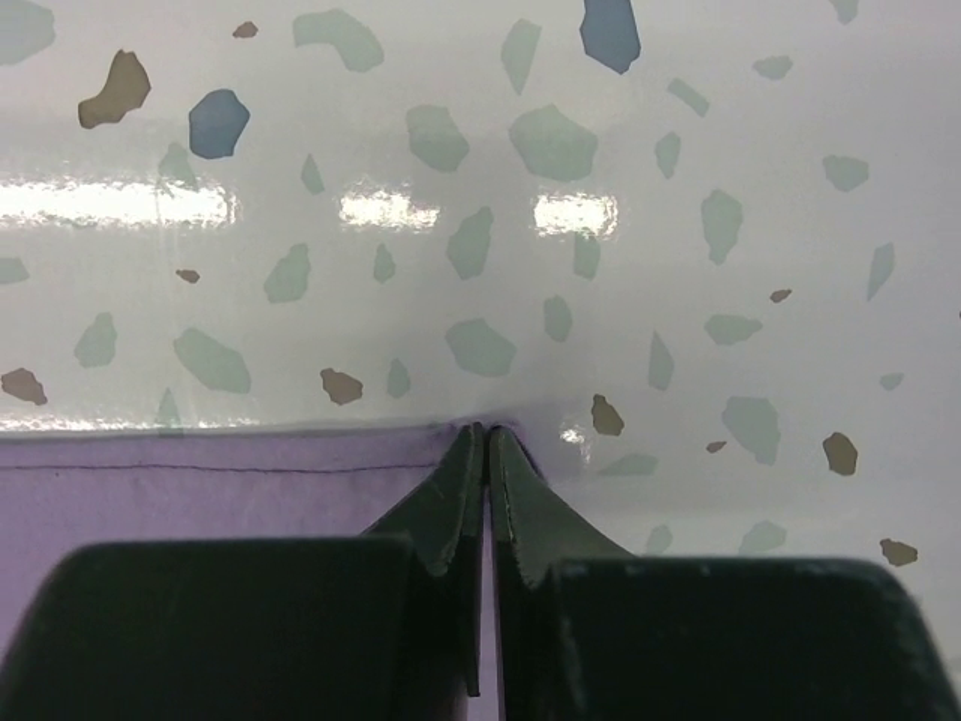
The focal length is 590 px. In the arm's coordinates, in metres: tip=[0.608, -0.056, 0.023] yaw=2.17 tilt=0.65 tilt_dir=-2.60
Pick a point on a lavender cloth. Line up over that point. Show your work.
Lavender cloth: at (71, 494)
Going straight down, the gripper lands at: (486, 435)
Error right in the picture ≈ -0.109 m
Error up in the picture ≈ -0.015 m
Picture right, in the arm's axes = (cos(yaw), sin(yaw)) = (cos(2.17), sin(2.17)) = (-0.564, 0.826)
Picture up, in the arm's axes = (-sin(yaw), cos(yaw)) = (-0.826, -0.564)
Move = error right × picture right + error up × picture up = -0.109 × (-0.564, 0.826) + (-0.015) × (-0.826, -0.564) = (0.074, -0.082) m
New position = tip + move = (0.608, -0.056) + (0.074, -0.082) = (0.682, -0.138) m
Distance to move = √(0.074² + (-0.082)²) = 0.110 m
Already lined up (within 0.02 m)? 0.110 ≥ 0.02, so no
